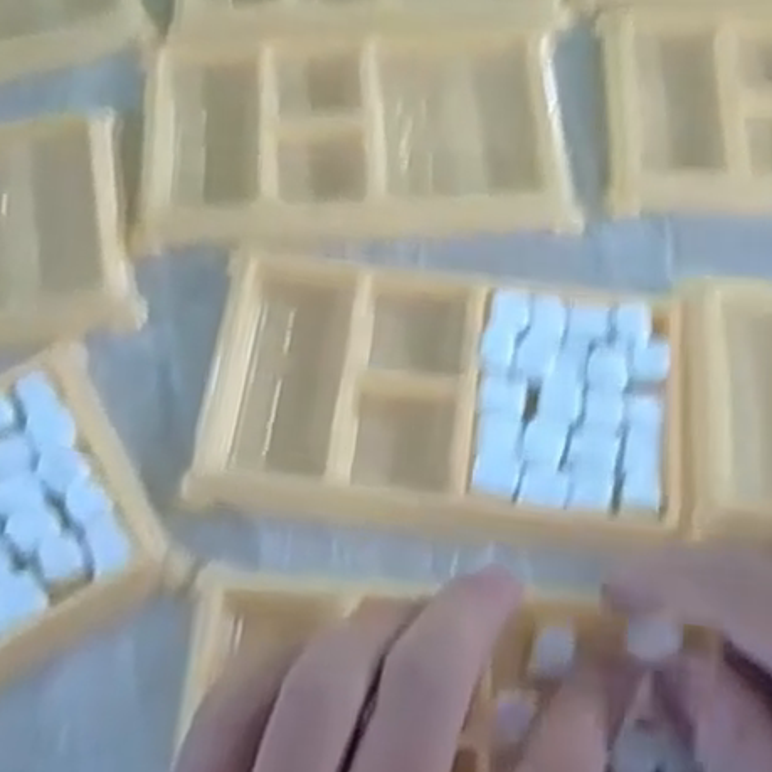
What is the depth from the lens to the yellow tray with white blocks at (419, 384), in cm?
31.0
